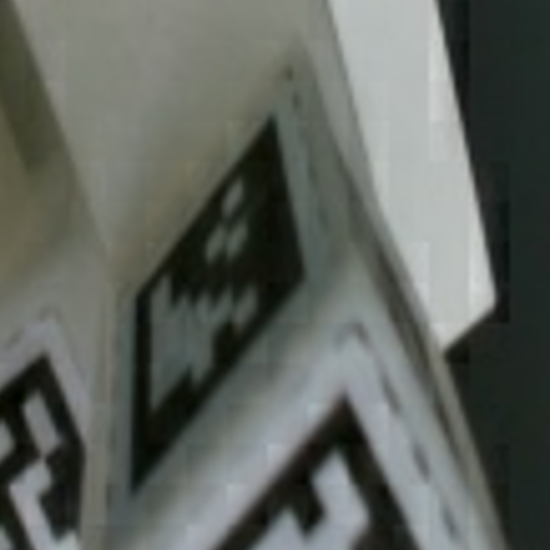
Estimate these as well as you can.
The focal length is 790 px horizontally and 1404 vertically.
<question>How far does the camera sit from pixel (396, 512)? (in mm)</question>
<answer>73 mm</answer>
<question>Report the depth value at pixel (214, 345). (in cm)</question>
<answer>7.7 cm</answer>
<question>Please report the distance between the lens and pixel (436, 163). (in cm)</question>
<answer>18.0 cm</answer>
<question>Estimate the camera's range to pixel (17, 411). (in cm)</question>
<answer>10.2 cm</answer>
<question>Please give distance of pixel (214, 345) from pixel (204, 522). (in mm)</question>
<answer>11 mm</answer>
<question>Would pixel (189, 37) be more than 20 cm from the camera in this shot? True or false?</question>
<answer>False</answer>
